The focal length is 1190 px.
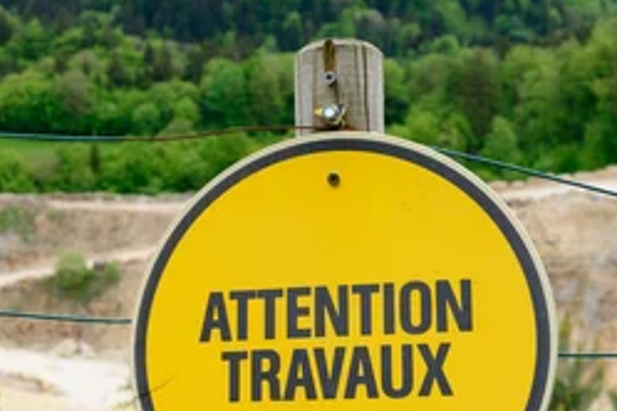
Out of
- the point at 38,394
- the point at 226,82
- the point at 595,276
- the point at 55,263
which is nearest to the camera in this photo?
the point at 38,394

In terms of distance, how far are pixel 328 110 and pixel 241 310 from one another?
0.40 metres

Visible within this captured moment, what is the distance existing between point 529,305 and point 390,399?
0.29 metres

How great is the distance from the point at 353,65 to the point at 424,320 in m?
0.49

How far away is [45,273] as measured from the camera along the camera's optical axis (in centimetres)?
3305

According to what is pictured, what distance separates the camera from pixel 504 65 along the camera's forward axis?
165ft

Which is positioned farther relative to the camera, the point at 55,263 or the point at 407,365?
the point at 55,263

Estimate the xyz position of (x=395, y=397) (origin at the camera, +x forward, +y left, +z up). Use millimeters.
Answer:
(2087, -150, -335)

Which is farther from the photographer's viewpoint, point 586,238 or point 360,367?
point 586,238

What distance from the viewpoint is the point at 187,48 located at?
7593 cm

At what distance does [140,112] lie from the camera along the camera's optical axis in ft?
186

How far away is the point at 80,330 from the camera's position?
95.3ft

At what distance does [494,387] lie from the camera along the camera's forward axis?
2080 mm

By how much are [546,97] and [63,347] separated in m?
23.8

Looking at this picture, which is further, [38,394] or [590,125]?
[590,125]

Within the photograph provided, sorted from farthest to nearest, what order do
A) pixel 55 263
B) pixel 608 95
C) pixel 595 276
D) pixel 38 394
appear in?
pixel 608 95 → pixel 55 263 → pixel 595 276 → pixel 38 394

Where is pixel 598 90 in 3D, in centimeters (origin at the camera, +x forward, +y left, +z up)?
(4251, -995, 397)

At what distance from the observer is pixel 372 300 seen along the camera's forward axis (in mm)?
2113

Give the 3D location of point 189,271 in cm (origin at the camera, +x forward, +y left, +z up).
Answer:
(219, 22, -12)

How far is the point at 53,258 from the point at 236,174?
33.5 meters

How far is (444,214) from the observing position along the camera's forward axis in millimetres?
2115

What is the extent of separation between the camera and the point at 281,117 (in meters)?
50.2

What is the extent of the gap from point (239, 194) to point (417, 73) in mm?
51463
